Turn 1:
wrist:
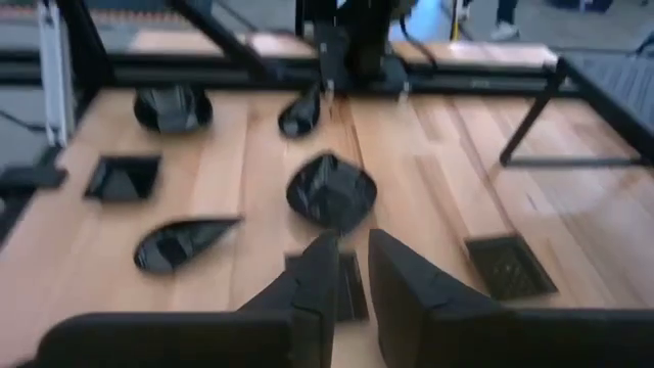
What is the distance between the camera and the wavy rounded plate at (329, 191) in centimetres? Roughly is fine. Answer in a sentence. Measured from the camera, the wavy rounded plate at (329, 191) is 32 cm away.
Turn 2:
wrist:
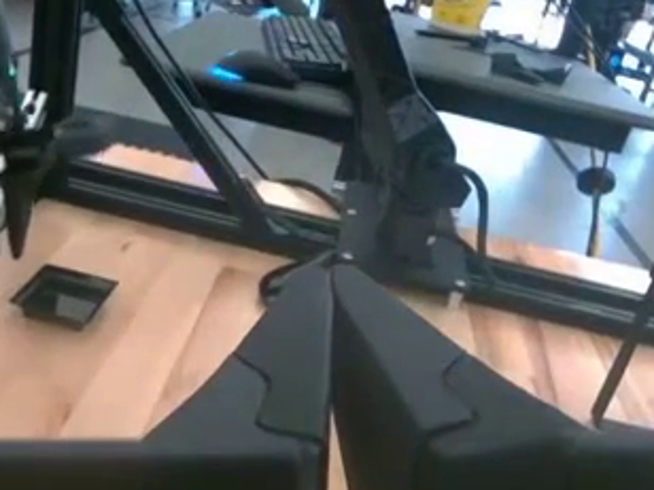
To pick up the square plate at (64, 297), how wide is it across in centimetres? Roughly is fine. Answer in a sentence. From the image, the width of the square plate at (64, 297) is estimated at 6 cm.
